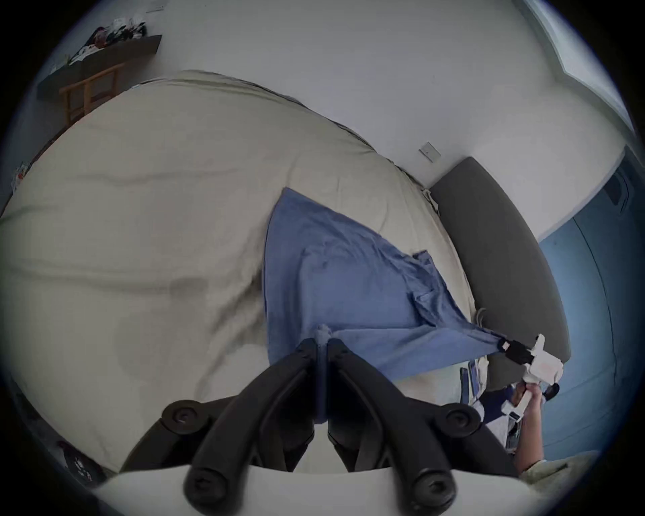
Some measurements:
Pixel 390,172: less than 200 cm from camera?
Yes.
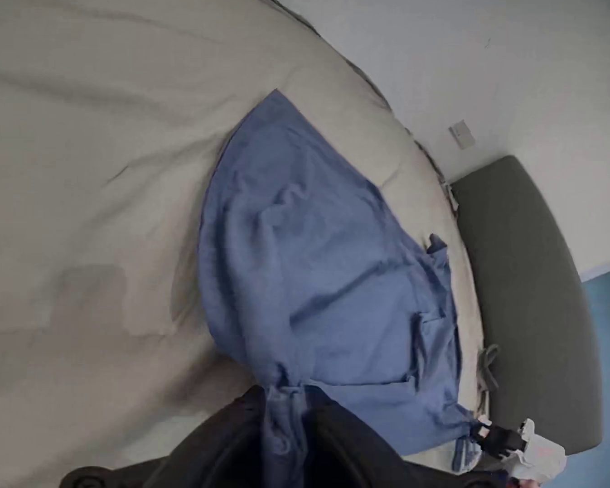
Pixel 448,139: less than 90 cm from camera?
No.
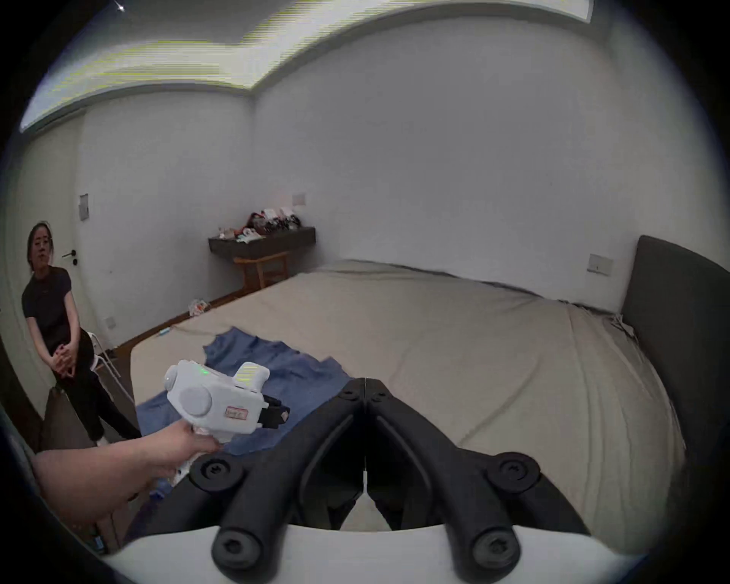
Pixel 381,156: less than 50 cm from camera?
No.
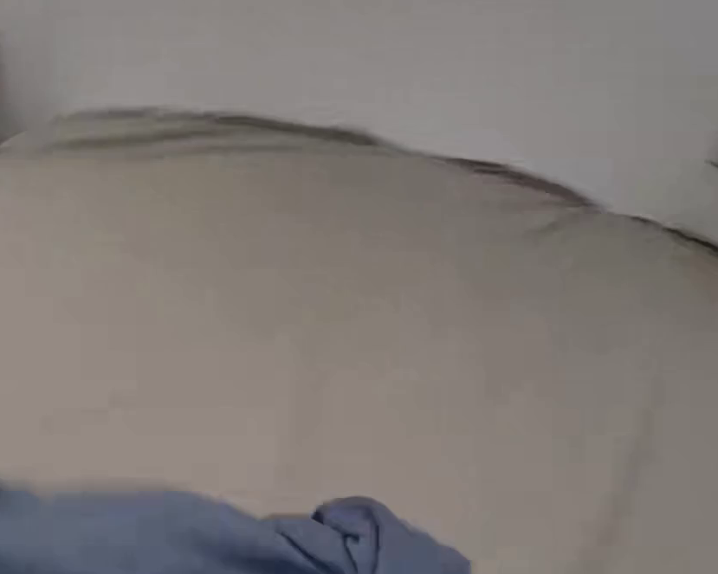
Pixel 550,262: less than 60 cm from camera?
No.
